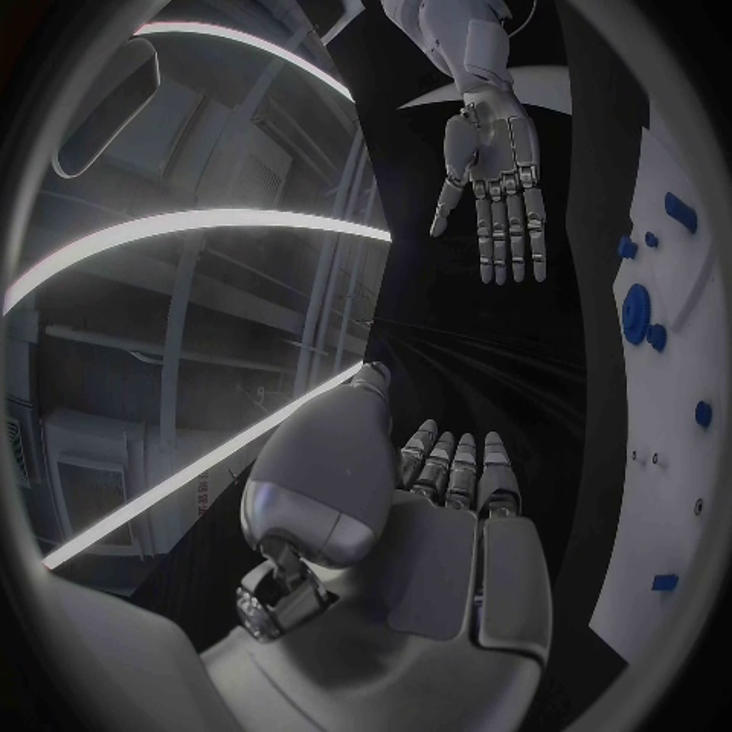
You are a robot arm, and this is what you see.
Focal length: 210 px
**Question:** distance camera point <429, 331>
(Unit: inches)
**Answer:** 52.1 in

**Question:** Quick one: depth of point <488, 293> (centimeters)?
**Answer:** 111.9 cm

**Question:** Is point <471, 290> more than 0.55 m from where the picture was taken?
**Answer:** yes

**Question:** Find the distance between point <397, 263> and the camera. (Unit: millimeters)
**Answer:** 1613 mm

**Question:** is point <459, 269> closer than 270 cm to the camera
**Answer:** yes

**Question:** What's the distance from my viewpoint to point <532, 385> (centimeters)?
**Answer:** 84.5 cm

